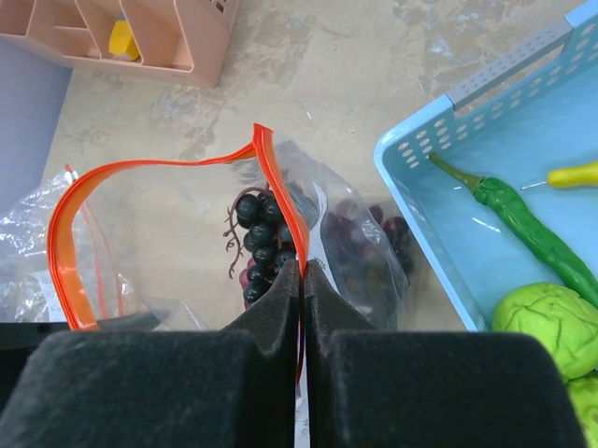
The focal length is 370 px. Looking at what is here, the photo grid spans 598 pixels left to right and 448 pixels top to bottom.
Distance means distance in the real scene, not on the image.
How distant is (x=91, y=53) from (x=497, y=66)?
1.759 feet

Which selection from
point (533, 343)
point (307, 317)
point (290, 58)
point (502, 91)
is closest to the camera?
point (533, 343)

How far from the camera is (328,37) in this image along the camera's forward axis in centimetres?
38.4

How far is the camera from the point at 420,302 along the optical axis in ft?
1.058

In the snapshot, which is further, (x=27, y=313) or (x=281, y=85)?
(x=27, y=313)

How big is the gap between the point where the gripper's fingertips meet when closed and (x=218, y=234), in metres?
0.286

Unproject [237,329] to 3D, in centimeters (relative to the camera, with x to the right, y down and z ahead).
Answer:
(-1.5, 2.2, 8.1)

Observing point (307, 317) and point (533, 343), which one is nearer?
point (533, 343)

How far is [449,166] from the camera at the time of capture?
31.2 cm

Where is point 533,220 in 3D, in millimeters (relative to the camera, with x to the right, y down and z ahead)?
(175, -6, 278)

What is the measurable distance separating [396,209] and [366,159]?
58 mm

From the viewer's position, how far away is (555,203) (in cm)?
28.5

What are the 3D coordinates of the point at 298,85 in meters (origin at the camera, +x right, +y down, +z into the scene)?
(-0.007, -0.155, 0.394)

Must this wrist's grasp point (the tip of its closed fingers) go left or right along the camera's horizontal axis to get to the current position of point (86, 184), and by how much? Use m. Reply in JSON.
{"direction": "left", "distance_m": 0.111}

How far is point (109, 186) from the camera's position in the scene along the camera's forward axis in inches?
19.76

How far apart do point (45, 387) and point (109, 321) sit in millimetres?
262

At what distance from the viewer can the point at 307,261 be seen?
139mm

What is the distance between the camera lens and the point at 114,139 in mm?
505

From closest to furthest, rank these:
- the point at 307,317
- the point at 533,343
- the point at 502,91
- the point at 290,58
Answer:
the point at 533,343 → the point at 307,317 → the point at 502,91 → the point at 290,58

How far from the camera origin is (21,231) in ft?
1.418

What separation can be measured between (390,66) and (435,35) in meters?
0.049

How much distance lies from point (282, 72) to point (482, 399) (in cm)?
41.9

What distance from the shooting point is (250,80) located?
0.420 meters

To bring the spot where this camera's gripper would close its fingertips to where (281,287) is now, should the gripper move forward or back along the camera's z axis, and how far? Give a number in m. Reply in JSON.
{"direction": "back", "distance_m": 0.039}

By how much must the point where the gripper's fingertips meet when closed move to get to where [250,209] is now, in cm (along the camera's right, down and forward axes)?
(-3.7, -2.9, 10.9)

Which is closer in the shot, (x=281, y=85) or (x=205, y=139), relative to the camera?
(x=281, y=85)

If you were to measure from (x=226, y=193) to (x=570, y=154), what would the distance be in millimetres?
328
